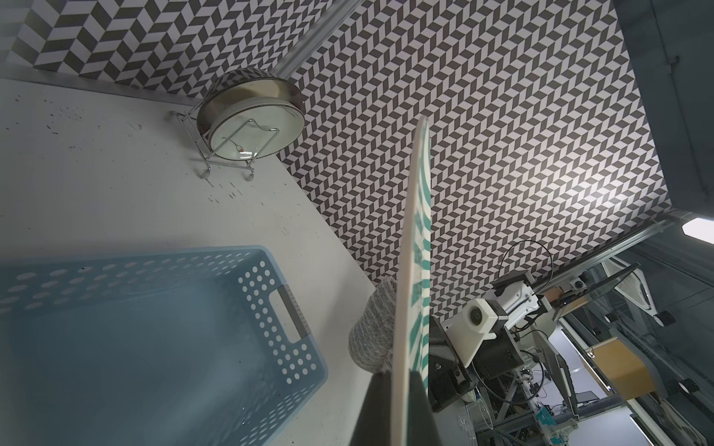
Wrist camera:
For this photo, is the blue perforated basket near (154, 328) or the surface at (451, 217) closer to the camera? The blue perforated basket near (154, 328) is the nearer one.
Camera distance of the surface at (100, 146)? Around 0.345 meters.
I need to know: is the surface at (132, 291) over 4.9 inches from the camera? Yes
